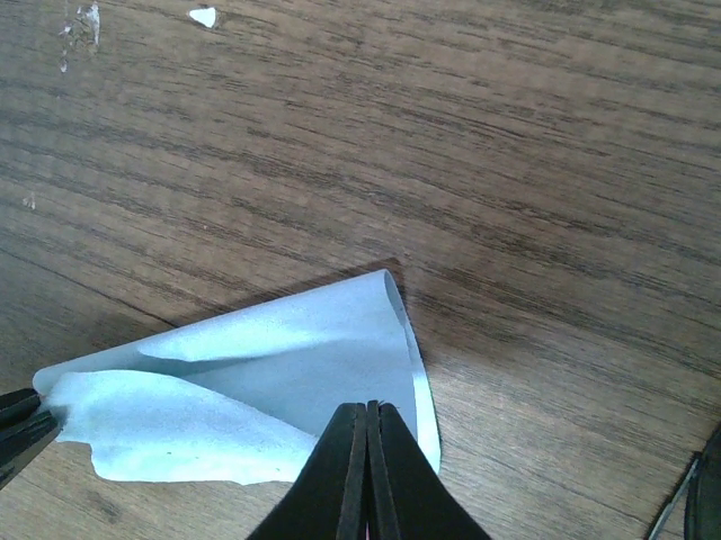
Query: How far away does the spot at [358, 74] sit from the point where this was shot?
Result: From where the picture was taken, the spot at [358, 74] is about 110mm away.
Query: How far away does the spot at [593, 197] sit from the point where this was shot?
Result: From where the picture was taken, the spot at [593, 197] is about 102mm away.
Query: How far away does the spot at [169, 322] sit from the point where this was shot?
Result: From where the picture was taken, the spot at [169, 322] is about 144mm away.
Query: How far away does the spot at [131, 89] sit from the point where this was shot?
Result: From where the picture was taken, the spot at [131, 89] is about 129mm away.
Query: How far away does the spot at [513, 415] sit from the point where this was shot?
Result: From where the picture was taken, the spot at [513, 415] is about 120mm away.
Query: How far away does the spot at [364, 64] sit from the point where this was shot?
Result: From where the picture was taken, the spot at [364, 64] is about 110mm away.
